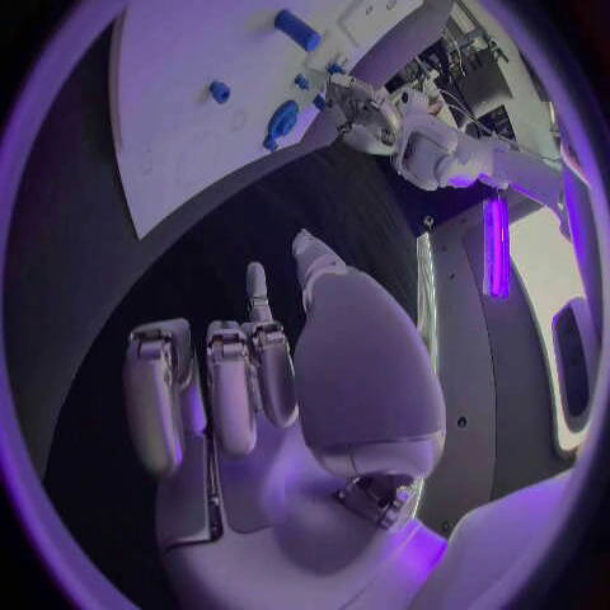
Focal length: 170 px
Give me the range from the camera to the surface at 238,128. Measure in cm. ~16.3 cm.
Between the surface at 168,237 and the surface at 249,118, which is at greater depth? The surface at 168,237.
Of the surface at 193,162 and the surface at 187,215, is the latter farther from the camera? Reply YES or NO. YES.
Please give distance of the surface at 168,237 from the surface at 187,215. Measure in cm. ~4.2 cm.
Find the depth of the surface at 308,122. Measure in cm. ~30.0 cm.
